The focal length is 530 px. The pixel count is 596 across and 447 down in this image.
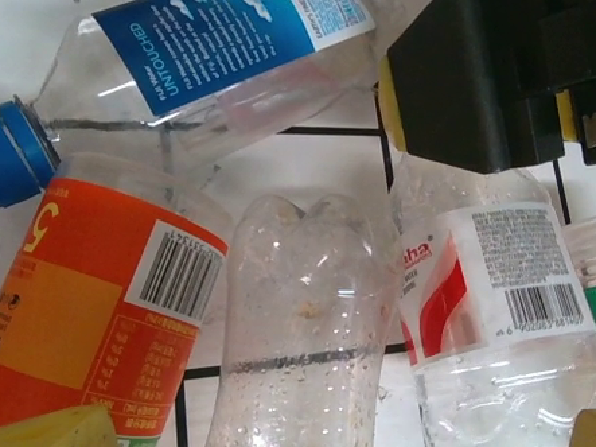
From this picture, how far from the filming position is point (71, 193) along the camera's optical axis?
5.97 inches

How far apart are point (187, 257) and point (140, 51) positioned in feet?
0.22

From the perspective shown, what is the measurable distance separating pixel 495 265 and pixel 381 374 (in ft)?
0.24

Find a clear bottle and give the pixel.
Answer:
(291, 373)

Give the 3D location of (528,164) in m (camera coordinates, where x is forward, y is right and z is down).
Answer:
(0.157, 0.070, -0.018)

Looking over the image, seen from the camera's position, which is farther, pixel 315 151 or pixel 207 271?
pixel 315 151

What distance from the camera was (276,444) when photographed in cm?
16.2

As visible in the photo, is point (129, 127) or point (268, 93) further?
point (268, 93)

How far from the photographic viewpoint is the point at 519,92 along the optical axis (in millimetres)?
152

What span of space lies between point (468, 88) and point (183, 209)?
0.09 metres

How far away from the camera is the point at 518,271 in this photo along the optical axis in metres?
0.18

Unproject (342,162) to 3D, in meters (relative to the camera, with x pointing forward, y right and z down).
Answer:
(0.243, 0.020, -0.028)

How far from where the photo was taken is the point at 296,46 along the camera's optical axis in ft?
0.61

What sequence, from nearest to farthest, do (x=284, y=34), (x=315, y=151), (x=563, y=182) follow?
(x=284, y=34), (x=315, y=151), (x=563, y=182)

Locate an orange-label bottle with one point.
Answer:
[57, 333]

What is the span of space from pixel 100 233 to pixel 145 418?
0.05 metres

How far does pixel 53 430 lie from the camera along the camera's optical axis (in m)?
0.08

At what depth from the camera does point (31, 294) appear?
0.473 ft

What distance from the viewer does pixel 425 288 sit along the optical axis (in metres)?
0.19
